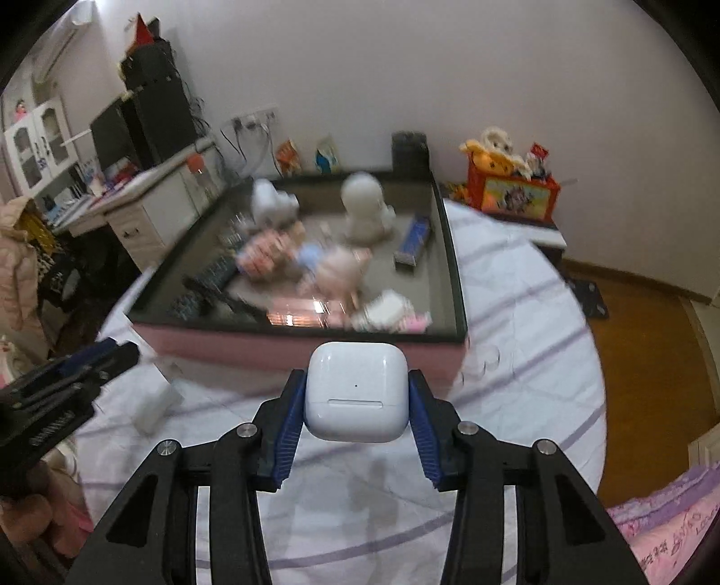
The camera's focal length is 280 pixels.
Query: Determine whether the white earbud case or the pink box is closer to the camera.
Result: The white earbud case
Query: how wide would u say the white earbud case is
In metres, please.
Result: 0.040 m
